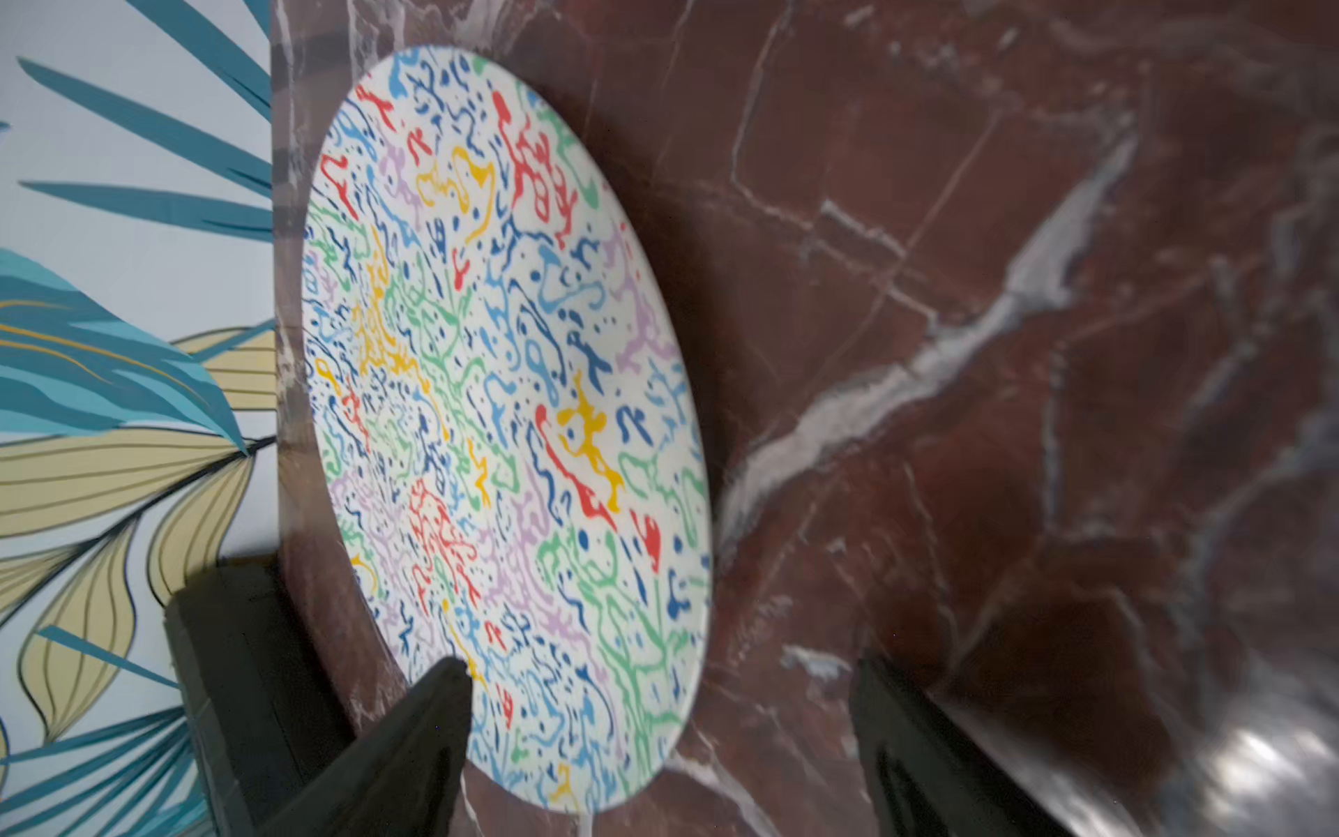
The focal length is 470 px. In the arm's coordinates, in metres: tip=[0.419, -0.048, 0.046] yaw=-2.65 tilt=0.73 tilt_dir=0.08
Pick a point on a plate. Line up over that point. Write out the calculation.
Plate: pixel (509, 437)
Where the gripper would land: (709, 635)
Offset right in the image ≈ -0.086 m
Offset up in the image ≈ 0.029 m
Image right, in the arm's axes = (cos(yaw), sin(yaw)) = (cos(-2.65), sin(-2.65)) = (-0.882, -0.472)
Image up, in the arm's axes = (-sin(yaw), cos(yaw)) = (0.472, -0.882)
Move = offset right · image right + offset up · image up = -0.086 · (-0.882, -0.472) + 0.029 · (0.472, -0.882) = (0.090, 0.015) m
New position = tip + move = (0.419, -0.048) + (0.090, 0.015) = (0.509, -0.033) m
Distance to move = √(0.090² + 0.015²) = 0.091 m
Lined up to begin with (within 0.02 m)? 0.091 ≥ 0.02, so no
